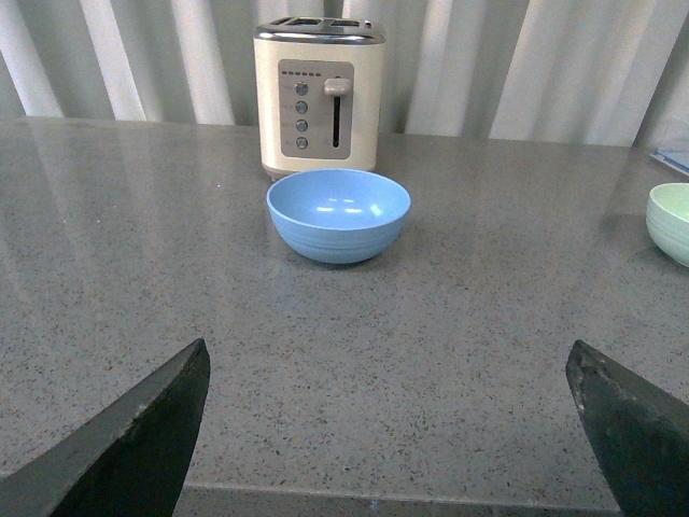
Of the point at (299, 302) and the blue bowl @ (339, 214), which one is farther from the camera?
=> The blue bowl @ (339, 214)
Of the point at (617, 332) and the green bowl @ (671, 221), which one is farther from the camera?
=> The green bowl @ (671, 221)
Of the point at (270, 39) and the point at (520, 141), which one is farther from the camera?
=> The point at (520, 141)
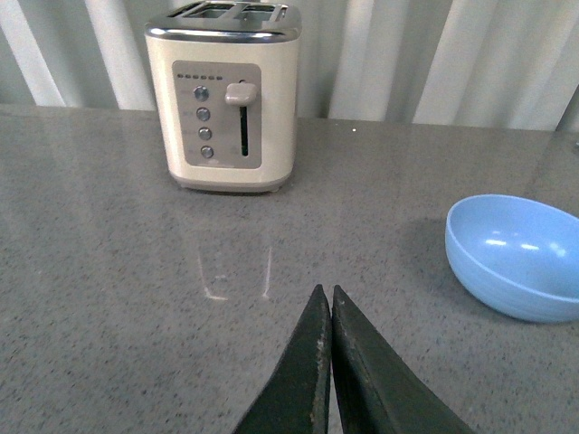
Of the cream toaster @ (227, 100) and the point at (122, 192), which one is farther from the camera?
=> The point at (122, 192)
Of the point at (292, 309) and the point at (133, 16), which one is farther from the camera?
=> The point at (133, 16)
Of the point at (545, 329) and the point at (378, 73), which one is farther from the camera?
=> The point at (378, 73)
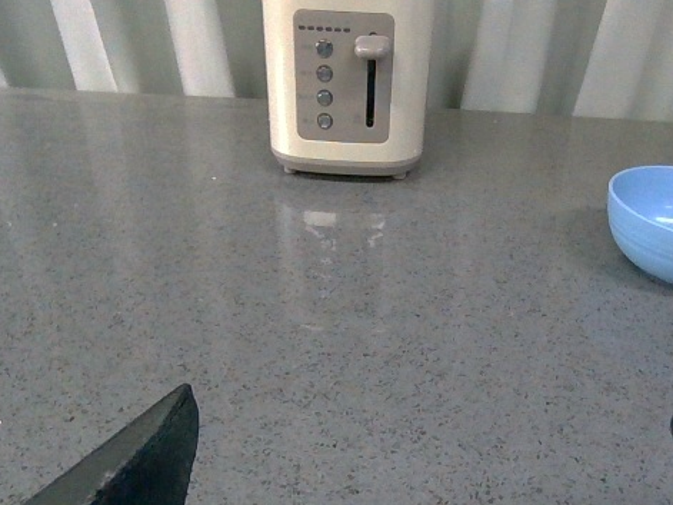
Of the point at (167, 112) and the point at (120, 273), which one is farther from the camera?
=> The point at (167, 112)
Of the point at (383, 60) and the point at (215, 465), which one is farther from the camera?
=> The point at (383, 60)
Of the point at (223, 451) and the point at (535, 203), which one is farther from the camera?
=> The point at (535, 203)
